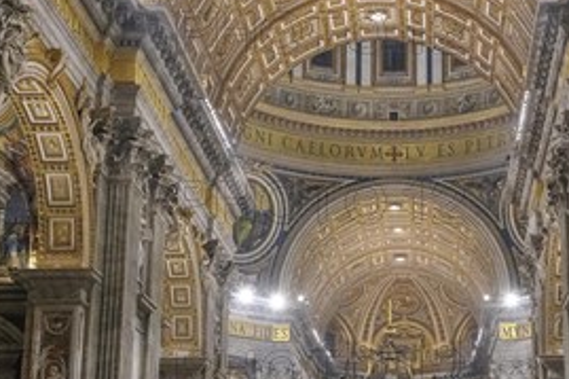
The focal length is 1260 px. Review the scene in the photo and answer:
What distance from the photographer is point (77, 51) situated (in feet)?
63.6

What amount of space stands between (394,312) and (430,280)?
272cm

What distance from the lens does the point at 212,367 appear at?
28345 millimetres

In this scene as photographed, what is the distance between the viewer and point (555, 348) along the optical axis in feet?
92.1

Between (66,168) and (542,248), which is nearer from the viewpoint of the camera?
(66,168)

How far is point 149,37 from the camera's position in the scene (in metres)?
21.5

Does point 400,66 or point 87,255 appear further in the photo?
point 400,66

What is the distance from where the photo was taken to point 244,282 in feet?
139

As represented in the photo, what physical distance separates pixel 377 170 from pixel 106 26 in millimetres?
21580

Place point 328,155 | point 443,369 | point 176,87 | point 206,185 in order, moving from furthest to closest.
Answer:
point 443,369, point 328,155, point 206,185, point 176,87

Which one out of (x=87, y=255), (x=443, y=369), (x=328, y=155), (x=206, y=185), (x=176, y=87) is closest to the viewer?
(x=87, y=255)

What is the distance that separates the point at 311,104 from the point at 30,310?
897 inches

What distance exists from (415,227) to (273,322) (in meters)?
6.49

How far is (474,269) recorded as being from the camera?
46.4 m

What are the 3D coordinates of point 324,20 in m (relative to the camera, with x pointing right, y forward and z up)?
(1.02, 31.90, 4.22)

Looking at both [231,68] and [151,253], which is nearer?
[151,253]

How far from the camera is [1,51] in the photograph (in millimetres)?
15406

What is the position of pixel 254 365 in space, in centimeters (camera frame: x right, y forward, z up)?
(-100, 4266, -594)

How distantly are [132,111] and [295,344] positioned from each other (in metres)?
24.5

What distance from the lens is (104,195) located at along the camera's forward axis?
2051 centimetres

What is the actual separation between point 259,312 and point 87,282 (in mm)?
23139

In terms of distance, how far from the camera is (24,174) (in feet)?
70.3

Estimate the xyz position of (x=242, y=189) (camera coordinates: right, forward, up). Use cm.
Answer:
(-104, 3143, -1)
